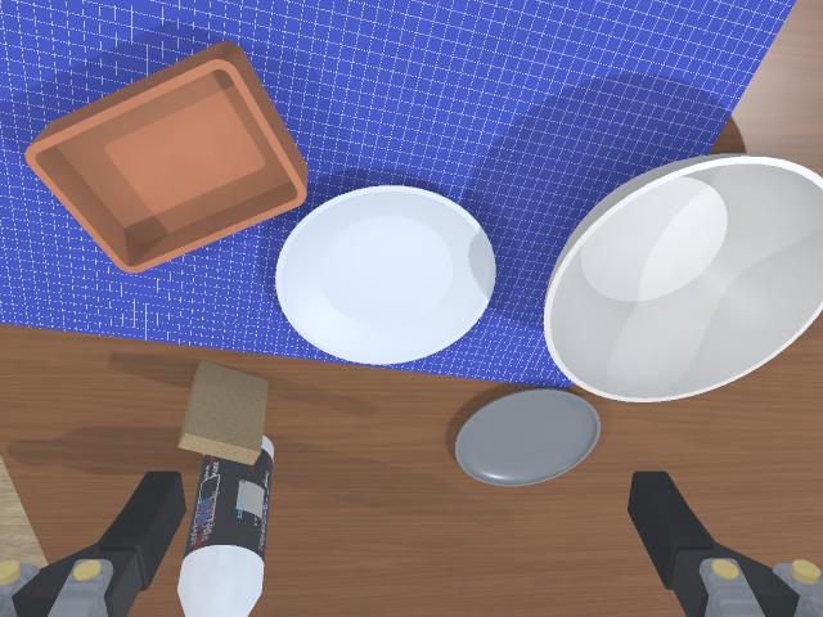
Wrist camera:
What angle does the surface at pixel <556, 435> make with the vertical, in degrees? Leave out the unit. 90
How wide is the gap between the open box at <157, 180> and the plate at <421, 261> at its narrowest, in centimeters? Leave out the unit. 1.4
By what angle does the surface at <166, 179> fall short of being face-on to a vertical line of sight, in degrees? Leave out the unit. 0
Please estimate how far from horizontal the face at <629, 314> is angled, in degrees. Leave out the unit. 50
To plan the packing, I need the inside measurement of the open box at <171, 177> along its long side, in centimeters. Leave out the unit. 12.4
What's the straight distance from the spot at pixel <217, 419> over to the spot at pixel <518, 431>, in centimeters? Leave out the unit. 27.8
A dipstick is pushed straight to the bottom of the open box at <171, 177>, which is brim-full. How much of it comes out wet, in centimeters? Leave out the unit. 2.8
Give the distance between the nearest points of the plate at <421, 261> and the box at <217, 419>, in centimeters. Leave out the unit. 6.5
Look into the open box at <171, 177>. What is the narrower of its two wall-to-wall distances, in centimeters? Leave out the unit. 8.6
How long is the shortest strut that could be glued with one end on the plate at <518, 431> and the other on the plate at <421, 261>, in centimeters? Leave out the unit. 8.7
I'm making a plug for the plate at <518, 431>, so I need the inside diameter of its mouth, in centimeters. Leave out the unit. 13.2
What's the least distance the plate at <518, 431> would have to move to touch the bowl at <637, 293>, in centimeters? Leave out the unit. 7.4
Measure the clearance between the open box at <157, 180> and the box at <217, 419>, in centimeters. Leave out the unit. 11.0
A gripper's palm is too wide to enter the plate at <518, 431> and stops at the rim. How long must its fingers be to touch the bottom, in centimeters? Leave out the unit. 0.8
